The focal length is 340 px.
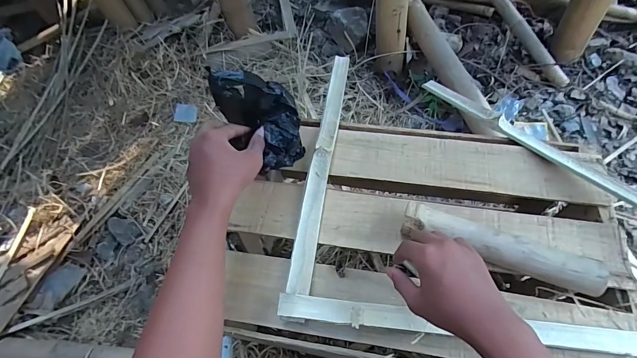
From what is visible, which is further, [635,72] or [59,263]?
[635,72]

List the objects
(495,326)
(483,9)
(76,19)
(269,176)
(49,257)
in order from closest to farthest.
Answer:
(495,326)
(269,176)
(49,257)
(483,9)
(76,19)

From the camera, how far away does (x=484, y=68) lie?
107.5 centimetres

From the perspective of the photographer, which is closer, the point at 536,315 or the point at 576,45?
the point at 536,315

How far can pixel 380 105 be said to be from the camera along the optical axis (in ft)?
3.475

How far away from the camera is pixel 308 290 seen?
0.450 meters

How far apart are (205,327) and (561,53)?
4.157ft

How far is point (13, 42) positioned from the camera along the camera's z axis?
132.4 centimetres

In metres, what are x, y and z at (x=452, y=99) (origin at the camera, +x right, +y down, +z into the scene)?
(0.259, -0.154, 0.649)

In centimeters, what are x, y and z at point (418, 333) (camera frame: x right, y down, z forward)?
(12.3, 19.0, 41.2)

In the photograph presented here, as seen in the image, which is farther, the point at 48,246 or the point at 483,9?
the point at 483,9

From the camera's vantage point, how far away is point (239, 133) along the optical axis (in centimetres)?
48.1

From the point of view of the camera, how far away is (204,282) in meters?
0.360

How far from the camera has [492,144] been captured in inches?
21.89

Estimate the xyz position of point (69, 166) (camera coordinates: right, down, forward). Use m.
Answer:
(-0.760, -0.039, 1.024)

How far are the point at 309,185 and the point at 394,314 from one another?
0.728ft

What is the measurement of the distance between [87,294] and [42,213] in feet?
0.808

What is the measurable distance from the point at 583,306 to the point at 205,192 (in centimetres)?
49.1

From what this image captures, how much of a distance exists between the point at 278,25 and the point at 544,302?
3.927 ft

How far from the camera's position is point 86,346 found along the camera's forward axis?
2.358 ft

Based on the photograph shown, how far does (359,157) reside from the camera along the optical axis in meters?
0.563

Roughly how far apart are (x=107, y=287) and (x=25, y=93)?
0.831 m

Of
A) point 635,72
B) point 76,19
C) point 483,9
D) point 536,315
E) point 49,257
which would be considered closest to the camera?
point 536,315
